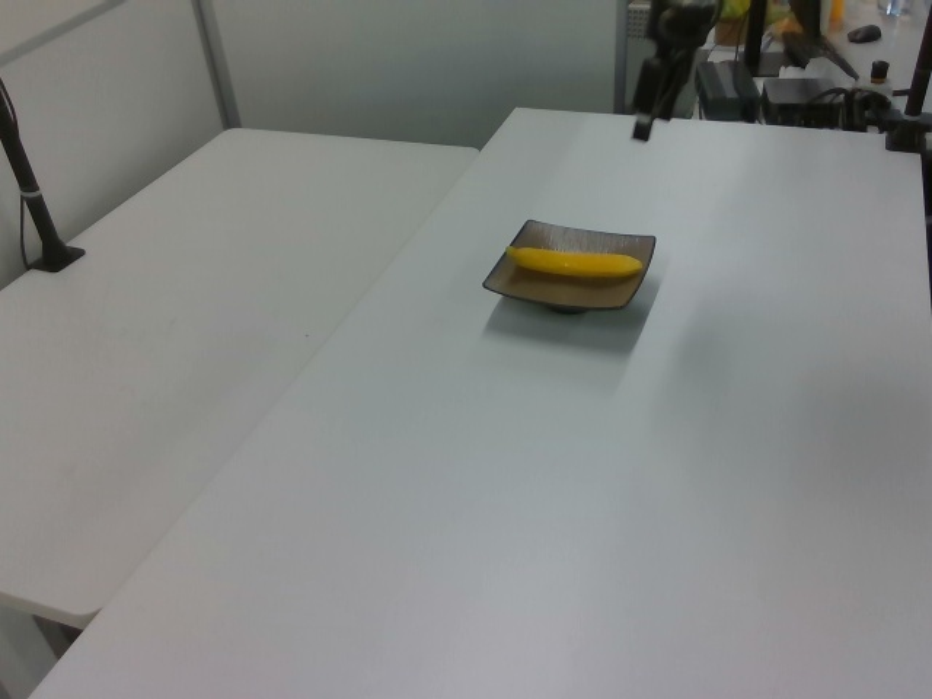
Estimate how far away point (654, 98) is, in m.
1.050
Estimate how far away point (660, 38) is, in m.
1.049
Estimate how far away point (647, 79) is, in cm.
104.9
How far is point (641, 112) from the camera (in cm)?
108.2
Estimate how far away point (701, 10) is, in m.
1.026
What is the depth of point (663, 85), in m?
1.085
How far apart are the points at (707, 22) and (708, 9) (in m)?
0.015
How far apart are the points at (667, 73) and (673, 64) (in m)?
0.014
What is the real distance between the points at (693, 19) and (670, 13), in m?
0.028
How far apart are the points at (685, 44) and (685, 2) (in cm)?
4.7
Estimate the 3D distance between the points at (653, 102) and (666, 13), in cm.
10.0
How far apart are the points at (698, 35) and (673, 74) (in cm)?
5.3
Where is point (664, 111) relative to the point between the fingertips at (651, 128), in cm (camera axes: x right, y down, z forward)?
2.3, -3.0, 2.6
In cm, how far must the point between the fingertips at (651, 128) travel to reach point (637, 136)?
5.4
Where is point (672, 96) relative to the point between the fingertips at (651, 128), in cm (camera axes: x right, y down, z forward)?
2.9, -4.5, 1.2
